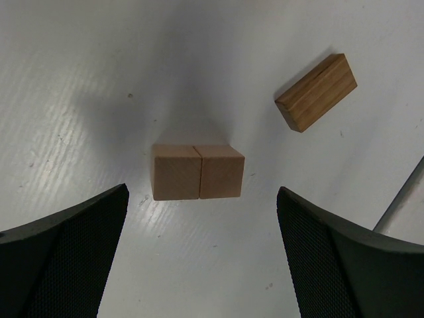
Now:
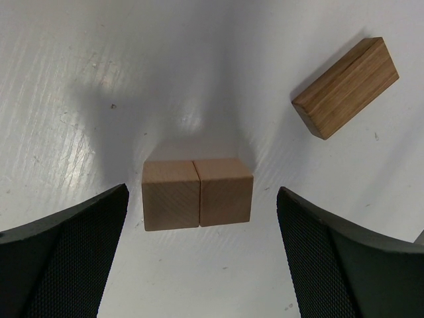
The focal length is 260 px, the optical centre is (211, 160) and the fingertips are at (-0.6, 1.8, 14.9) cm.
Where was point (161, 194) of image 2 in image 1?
[169, 167]
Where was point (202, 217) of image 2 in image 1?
[202, 190]
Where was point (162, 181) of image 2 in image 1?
[171, 157]
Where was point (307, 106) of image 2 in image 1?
[287, 103]
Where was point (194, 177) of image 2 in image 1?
[196, 155]
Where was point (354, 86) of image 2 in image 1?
[324, 90]
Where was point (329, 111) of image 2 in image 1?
[304, 109]
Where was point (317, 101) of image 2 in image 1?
[295, 100]
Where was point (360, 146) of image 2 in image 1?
[328, 140]
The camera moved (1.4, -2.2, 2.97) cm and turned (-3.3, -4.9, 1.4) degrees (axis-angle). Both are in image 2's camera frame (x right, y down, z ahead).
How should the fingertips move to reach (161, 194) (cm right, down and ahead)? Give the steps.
Match in image 1: (169, 167)
Lens distortion: small
With the camera's turn undone = (169, 167) rotated by (3.3, 4.9, -1.4) degrees = (192, 153)
Shift in y = 153 − 194 = -41 px
Pixels from centre = 153 − 160 = -7 px
Depth = (focal length × move down − pixels from centre × move ahead) ÷ shift = (260 × (-2.2) − (-7) × 2.97) ÷ (-41) = (-572 − (-20.79)) ÷ (-41) = -551.21 ÷ (-41) = 13.4 cm
Right of the camera = (x − centre x) × depth ÷ focal length = (161 − 211) × 13.4 ÷ 260 = -2.6 cm
Down from the camera = (y − centre y) × depth ÷ focal length = (194 − 160) × 13.4 ÷ 260 = 1.8 cm
Offset = (right, down, depth) − fingertips = (-2.6, 1.8, 13.4) − (-0.6, 1.8, 14.9) = (-2.0, 0.0, -1.5) cm
Between the fingers? maybe
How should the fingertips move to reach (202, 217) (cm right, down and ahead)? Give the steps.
Match in image 1: (202, 190)
Lens distortion: small
With the camera's turn undone = (202, 190) rotated by (3.3, 4.9, -1.4) degrees = (225, 175)
Shift in y = 175 − 217 = -42 px
Pixels from centre = 175 − 160 = 15 px
Depth = (focal length × move down − pixels from centre × move ahead) ÷ shift = (260 × (-2.2) − 15 × 2.97) ÷ (-42) = (-572 − 44.55) ÷ (-42) = -616.55 ÷ (-42) = 14.7 cm
Right of the camera = (x − centre x) × depth ÷ focal length = (202 − 211) × 14.7 ÷ 260 = -0.5 cm
Down from the camera = (y − centre y) × depth ÷ focal length = (217 − 160) × 14.7 ÷ 260 = 3.2 cm
Offset = (right, down, depth) − fingertips = (-0.5, 3.2, 14.7) − (-0.6, 1.8, 14.9) = (0.1, 1.4, -0.2) cm
Between the fingers? yes
